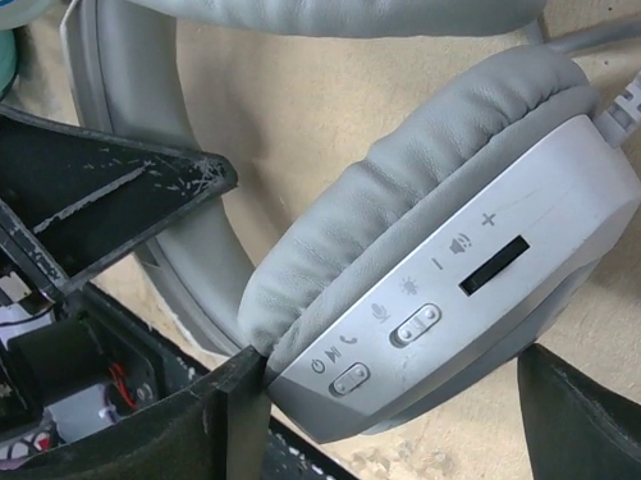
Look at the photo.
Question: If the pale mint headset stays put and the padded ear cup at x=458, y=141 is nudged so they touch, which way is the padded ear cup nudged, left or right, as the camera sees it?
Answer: left

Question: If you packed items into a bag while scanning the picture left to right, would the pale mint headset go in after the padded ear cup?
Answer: no

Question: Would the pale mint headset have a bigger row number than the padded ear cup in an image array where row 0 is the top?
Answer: yes

